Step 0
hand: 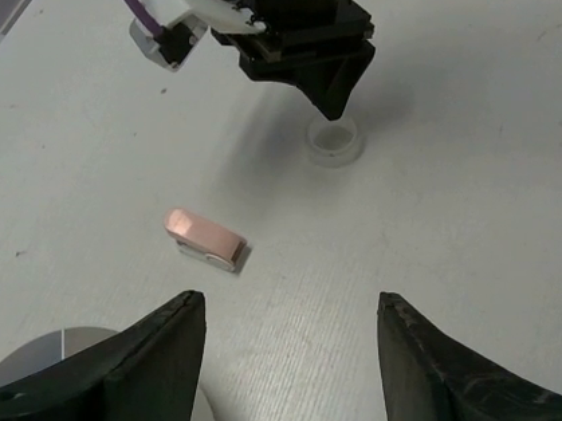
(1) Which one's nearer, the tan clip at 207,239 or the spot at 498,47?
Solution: The tan clip at 207,239.
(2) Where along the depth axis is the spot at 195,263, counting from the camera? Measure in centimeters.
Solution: 44.7 cm.
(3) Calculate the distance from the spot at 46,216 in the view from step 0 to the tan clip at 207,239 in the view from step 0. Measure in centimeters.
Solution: 17.5 cm.
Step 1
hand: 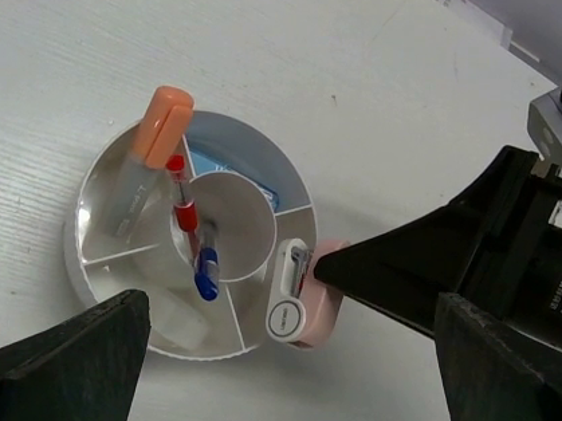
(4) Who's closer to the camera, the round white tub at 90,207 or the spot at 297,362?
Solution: The round white tub at 90,207.
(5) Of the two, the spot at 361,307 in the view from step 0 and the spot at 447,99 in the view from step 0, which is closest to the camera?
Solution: The spot at 361,307 in the view from step 0.
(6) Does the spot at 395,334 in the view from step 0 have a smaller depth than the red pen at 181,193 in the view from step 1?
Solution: Yes.
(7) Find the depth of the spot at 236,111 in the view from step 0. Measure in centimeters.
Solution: 51.4 cm.
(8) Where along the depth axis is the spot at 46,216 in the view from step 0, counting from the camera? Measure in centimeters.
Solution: 49.2 cm.
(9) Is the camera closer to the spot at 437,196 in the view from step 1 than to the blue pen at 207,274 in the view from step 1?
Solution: No.
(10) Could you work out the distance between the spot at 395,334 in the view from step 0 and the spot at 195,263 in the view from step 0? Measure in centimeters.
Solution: 34.9 cm.
